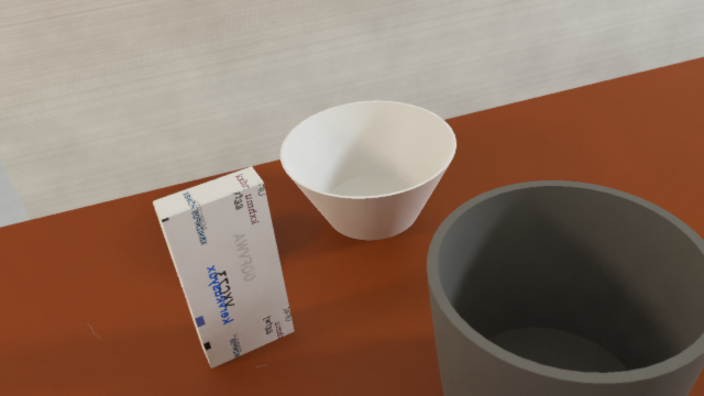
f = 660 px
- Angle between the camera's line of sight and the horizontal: 37°
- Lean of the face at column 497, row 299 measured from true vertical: 5°
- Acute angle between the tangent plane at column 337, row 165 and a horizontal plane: 65°
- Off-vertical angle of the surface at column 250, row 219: 0°
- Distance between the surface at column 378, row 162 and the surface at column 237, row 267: 171 millimeters
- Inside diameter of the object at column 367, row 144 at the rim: 106 millimeters
